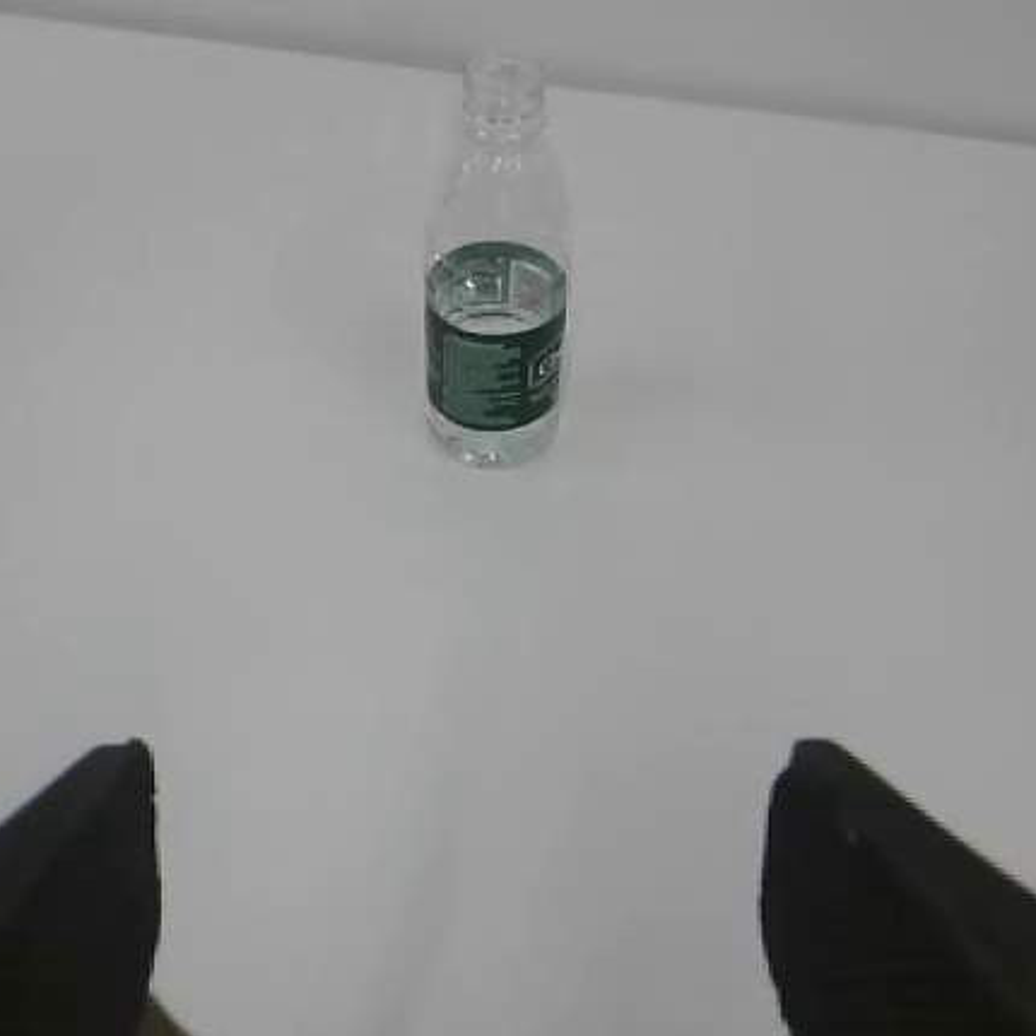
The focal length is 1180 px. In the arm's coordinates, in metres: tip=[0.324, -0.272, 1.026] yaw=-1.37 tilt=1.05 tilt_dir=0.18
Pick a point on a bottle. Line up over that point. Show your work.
Bottle: at (497, 266)
Where the gripper would land: below the image
Gap right in the image ≈ 0.030 m
Gap up in the image ≈ 0.292 m
Image right, in the arm's axes = (cos(yaw), sin(yaw)) = (cos(-1.37), sin(-1.37)) = (0.199, -0.980)
Image up, in the arm's axes = (-sin(yaw), cos(yaw)) = (0.980, 0.199)
Move = gap right · image right + gap up · image up = 0.030 · (0.199, -0.980) + 0.292 · (0.980, 0.199) = (0.292, 0.029) m
Goal = tip + move = (0.324, -0.272) + (0.292, 0.029) = (0.616, -0.243) m
Length of the move = √(0.292² + 0.029²) = 0.293 m
Lined up to begin with (within 0.02 m)? 0.293 ≥ 0.02, so no
